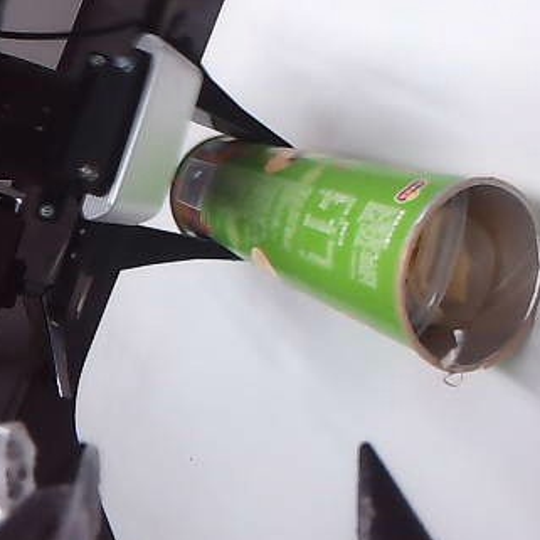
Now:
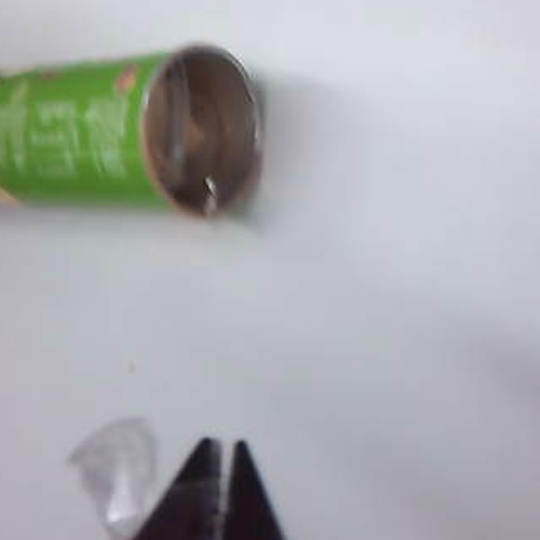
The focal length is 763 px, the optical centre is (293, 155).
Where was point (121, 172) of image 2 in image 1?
[373, 281]
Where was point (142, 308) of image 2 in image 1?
[395, 421]
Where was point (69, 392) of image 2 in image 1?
[320, 493]
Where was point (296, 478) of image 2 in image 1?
out of view
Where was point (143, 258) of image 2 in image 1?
[401, 366]
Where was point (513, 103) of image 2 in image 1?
out of view
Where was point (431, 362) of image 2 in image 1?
out of view
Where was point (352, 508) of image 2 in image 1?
out of view
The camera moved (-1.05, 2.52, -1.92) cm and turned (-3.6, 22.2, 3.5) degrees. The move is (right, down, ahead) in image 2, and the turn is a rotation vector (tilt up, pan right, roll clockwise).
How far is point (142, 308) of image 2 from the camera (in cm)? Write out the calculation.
In image 1: (395, 421)
Lens distortion: small
Without the rotation = (395, 421) rotated by (3.6, -22.2, -3.5) degrees = (110, 375)
Parallax in y = 375 - 308 = 67 px
Pixels from centre = 375 - 155 = 220 px
Depth = (focal length * move down - pixels from centre * move ahead) / parallax = (763 * 2.52 - 220 * (-1.92)) / 67 = (1922.76 - (-422.4)) / 67 = 2345.16 / 67 = 35.0 cm
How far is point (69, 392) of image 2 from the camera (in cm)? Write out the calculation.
In image 1: (320, 493)
Lens distortion: small
Without the rotation = (320, 493) rotated by (3.6, -22.2, -3.5) degrees = (37, 461)
Parallax in y = 461 - 392 = 69 px
Pixels from centre = 461 - 155 = 306 px
Depth = (focal length * move down - pixels from centre * move ahead) / parallax = (763 * 2.52 - 306 * (-1.92)) / 69 = (1922.76 - (-587.52)) / 69 = 2510.28 / 69 = 36.4 cm
